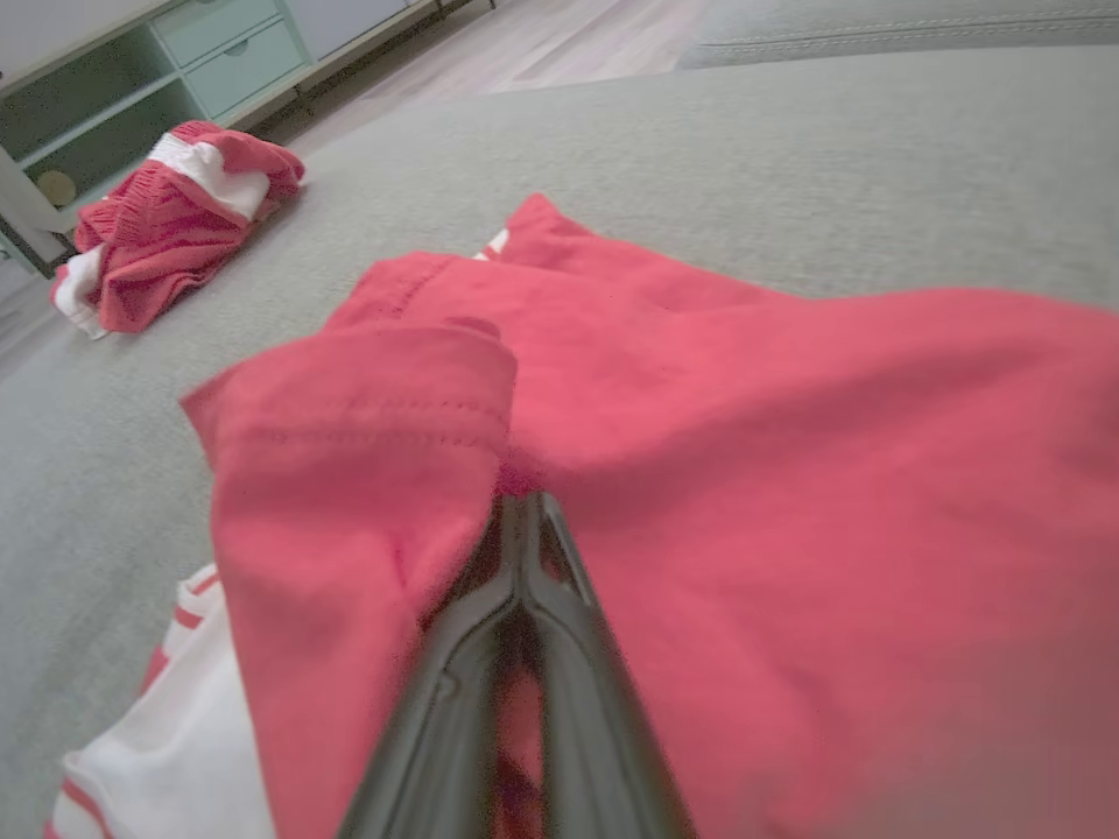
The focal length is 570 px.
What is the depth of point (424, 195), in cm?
28.3
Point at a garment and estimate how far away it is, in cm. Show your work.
Pixel: (163, 231)
Edge pixels: (66, 315), (261, 139)
Size in pixels = √((261 - 66)² + (315 - 139)²) = 263 px
Actual size ≈ 14.7 cm
Distance from the camera = focal length · actual size / size in pixels = 570 · 14.7 / 263 = 31.9 cm
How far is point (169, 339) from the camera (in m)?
0.282
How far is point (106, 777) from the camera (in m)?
0.121
